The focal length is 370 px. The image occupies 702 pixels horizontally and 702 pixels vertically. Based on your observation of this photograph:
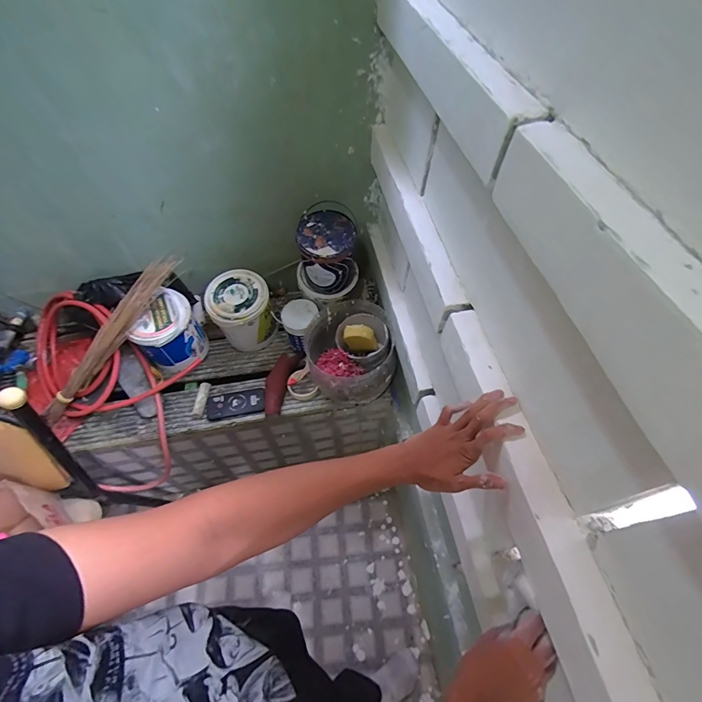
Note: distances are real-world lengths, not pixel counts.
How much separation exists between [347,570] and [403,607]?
22.0cm

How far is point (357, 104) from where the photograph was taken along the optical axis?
85.6 cm

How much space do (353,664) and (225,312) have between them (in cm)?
116.1

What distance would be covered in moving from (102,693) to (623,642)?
44.4 centimetres

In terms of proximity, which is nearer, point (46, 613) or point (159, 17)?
point (46, 613)

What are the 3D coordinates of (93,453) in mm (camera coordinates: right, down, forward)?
(-717, 287, 1035)

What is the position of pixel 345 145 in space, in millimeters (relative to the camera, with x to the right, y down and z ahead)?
(-14, -509, 921)

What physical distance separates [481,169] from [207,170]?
2.774 ft

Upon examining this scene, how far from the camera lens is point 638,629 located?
351mm

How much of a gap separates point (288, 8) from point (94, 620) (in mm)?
959

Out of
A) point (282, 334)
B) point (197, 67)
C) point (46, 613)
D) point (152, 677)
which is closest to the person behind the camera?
point (46, 613)

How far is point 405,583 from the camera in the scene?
1306 mm

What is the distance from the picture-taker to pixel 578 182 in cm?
29.4

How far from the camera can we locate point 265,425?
1.090m

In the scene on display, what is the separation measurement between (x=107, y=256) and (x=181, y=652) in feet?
3.742

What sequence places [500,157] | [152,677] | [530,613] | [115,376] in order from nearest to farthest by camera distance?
[152,677] → [500,157] → [530,613] → [115,376]

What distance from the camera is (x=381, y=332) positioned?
41.00 inches

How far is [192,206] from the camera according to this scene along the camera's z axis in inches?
42.62

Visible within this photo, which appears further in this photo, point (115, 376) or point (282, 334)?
point (282, 334)

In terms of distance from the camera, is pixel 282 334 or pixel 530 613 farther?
pixel 282 334

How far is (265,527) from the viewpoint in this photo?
0.375 meters

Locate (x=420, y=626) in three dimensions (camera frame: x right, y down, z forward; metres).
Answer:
(0.233, 0.918, 1.239)

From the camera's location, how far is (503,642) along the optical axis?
0.439 m
